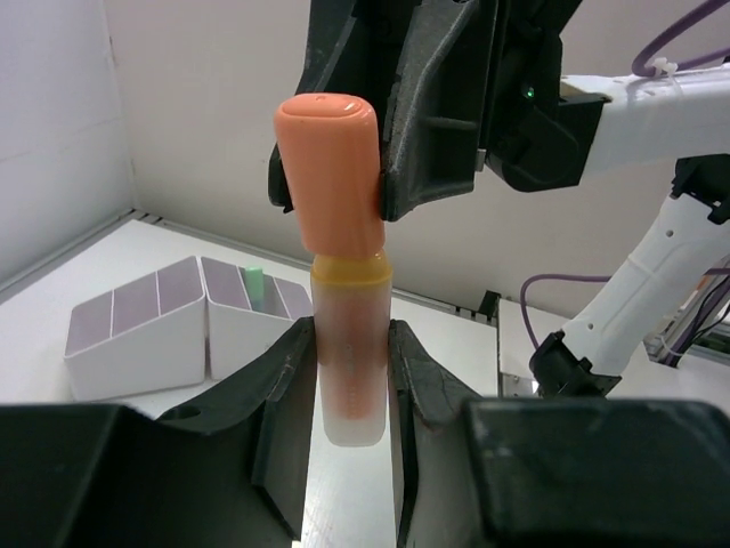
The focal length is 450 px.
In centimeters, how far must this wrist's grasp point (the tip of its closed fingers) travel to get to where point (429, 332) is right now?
59.2

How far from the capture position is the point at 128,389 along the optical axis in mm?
513

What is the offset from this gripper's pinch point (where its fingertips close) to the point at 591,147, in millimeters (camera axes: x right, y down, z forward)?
(145, -98, 126)

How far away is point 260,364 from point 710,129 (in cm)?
35.5

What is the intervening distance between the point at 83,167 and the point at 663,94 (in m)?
0.83

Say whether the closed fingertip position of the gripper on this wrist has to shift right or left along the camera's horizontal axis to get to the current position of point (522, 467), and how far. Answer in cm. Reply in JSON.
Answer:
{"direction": "right", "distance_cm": 1.7}

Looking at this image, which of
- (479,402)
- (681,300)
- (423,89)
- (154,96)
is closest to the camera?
(479,402)

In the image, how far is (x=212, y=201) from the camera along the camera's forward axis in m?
0.87

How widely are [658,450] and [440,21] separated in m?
0.12

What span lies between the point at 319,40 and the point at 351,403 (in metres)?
0.11

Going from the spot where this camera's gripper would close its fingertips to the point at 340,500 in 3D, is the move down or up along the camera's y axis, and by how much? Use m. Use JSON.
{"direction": "down", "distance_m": 0.219}

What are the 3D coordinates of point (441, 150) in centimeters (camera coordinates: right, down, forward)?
(2.4, -4.2, 14.5)

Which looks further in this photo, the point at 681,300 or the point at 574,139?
the point at 681,300

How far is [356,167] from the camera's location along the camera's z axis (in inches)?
3.82

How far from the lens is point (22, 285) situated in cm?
64.7

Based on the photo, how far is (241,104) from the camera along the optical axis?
29.44 inches

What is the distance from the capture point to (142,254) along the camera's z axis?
0.75 meters

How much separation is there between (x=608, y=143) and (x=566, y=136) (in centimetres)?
5.0

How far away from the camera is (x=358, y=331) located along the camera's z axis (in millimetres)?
127

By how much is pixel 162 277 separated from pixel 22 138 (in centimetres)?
33.8

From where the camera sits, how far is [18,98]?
614 millimetres

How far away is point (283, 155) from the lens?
0.320 ft

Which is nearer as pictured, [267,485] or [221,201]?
[267,485]

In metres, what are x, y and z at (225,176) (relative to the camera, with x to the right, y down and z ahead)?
(-0.267, -0.192, 0.830)

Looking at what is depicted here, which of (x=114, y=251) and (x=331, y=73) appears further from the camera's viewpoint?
(x=114, y=251)

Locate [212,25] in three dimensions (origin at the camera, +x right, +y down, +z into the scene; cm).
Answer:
(-24.3, -39.6, 68.8)

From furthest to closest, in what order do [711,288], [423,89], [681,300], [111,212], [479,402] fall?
[111,212]
[711,288]
[681,300]
[423,89]
[479,402]
